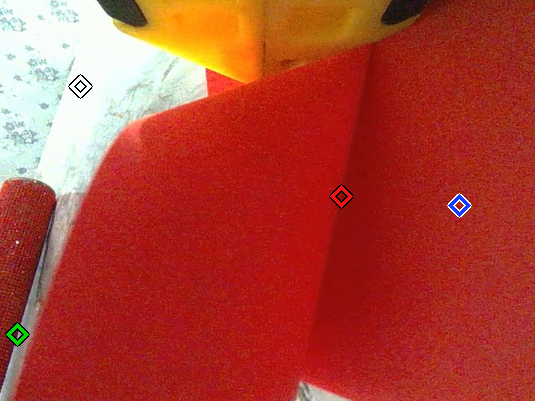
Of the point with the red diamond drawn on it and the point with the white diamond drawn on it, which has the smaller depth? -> the point with the red diamond drawn on it
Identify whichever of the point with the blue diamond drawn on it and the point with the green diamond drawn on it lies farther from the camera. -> the point with the green diamond drawn on it
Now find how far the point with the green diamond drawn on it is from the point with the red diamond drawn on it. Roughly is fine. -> around 277 millimetres
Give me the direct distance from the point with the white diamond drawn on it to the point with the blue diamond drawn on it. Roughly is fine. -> around 458 millimetres
